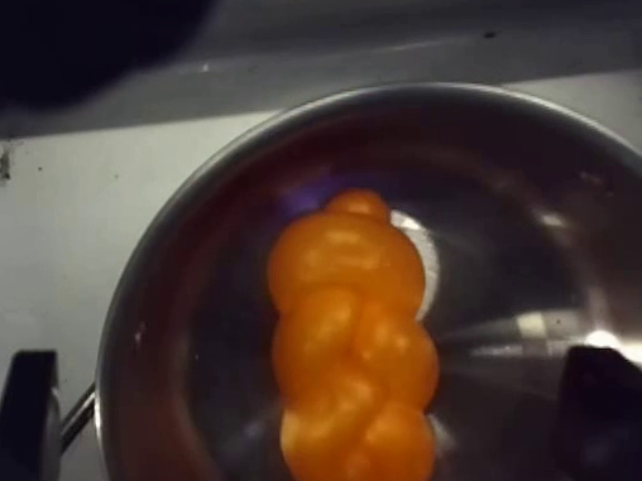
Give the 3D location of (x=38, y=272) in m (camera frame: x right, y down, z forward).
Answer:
(-0.086, 0.009, 0.272)

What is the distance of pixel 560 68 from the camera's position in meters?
0.256

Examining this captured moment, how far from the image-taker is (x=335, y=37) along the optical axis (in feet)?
0.830

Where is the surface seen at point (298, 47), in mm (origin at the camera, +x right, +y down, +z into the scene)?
(-7, -53, 257)

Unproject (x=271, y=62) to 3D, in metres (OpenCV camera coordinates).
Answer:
(-0.015, -0.050, 0.264)

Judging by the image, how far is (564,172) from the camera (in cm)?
19.9

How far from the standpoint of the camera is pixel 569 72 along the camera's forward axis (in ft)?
0.840

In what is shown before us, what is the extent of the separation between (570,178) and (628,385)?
60 millimetres

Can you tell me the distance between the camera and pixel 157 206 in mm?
273

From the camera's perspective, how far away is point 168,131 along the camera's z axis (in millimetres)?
270

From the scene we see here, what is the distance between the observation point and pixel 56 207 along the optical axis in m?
0.270

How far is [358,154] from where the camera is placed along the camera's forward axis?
21.3 centimetres

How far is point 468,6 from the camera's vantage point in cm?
24.1

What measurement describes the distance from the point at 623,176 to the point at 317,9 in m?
0.084
